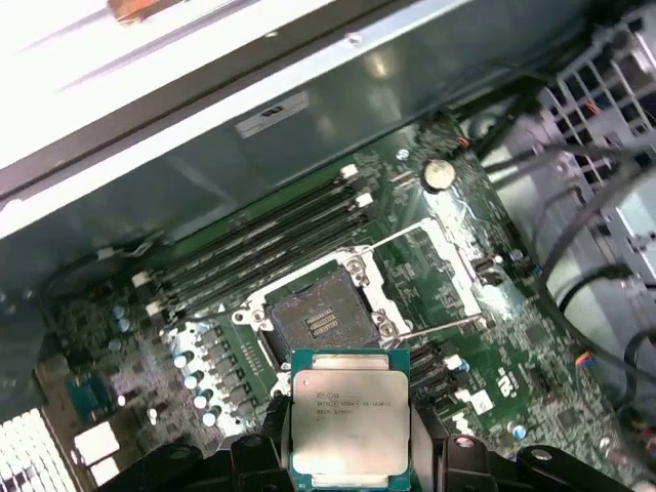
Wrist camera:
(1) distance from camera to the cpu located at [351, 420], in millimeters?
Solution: 148
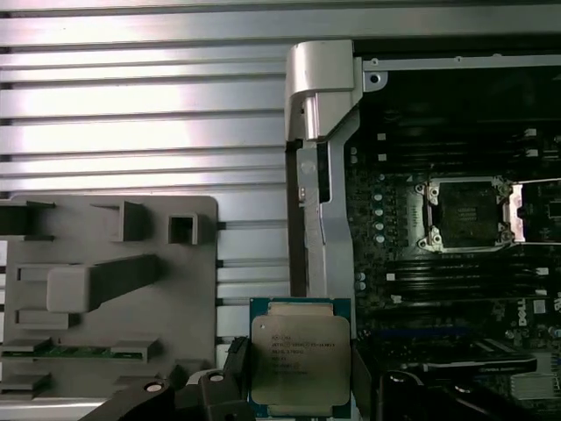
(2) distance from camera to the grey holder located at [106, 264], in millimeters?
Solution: 258
